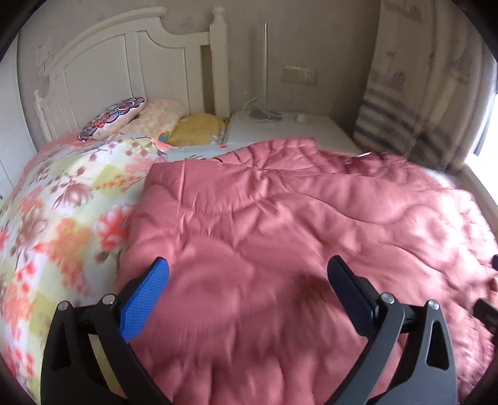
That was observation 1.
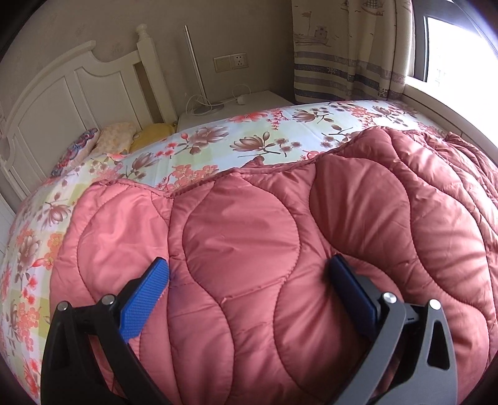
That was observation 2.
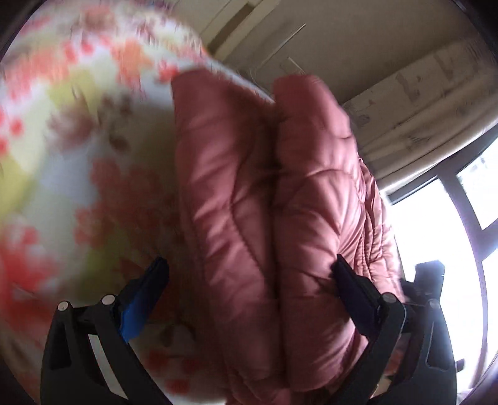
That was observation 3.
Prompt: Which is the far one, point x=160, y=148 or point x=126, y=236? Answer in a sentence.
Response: Measured from the camera, the farther of point x=160, y=148 and point x=126, y=236 is point x=160, y=148.

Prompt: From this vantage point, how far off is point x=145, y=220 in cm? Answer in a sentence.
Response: The camera sees point x=145, y=220 at a depth of 11.9 centimeters.

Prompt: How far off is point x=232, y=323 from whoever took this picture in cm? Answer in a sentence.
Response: Point x=232, y=323 is at a depth of 7.7 centimeters.

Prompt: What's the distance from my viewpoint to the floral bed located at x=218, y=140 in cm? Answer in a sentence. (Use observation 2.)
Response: The floral bed located at x=218, y=140 is at a depth of 29.5 centimeters.

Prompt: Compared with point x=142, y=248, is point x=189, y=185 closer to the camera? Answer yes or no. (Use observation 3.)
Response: Yes

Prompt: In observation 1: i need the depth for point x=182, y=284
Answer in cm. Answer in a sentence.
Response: Point x=182, y=284 lies at roughly 11.3 centimeters from the camera.

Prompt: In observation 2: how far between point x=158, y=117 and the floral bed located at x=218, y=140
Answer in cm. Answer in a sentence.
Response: The distance separating point x=158, y=117 and the floral bed located at x=218, y=140 is roughly 77.8 centimeters.

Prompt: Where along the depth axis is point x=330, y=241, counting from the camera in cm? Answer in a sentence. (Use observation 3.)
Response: Point x=330, y=241 lies at roughly 9.0 centimeters from the camera.

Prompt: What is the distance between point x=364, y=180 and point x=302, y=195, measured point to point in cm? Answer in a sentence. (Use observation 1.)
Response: Point x=364, y=180 and point x=302, y=195 are 7.3 centimeters apart.

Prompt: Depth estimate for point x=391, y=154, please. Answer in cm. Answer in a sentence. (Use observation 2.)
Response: The camera sees point x=391, y=154 at a depth of 13.2 centimeters.

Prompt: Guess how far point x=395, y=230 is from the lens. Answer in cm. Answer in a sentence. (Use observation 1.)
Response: Looking through the camera, point x=395, y=230 is about 13.1 centimeters away.

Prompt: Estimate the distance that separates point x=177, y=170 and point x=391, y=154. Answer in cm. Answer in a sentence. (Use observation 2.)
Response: In the real scene, point x=177, y=170 and point x=391, y=154 are separated by 26.1 centimeters, point to point.

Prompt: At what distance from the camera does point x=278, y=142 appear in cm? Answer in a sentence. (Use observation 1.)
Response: From the lens, point x=278, y=142 is about 26.7 centimeters away.

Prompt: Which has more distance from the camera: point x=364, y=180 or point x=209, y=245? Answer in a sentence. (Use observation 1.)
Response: Of point x=209, y=245 and point x=364, y=180, the one sitting further away is point x=364, y=180.

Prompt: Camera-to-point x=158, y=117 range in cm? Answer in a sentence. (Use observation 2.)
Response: From where the picture was taken, point x=158, y=117 is about 84.8 centimeters away.

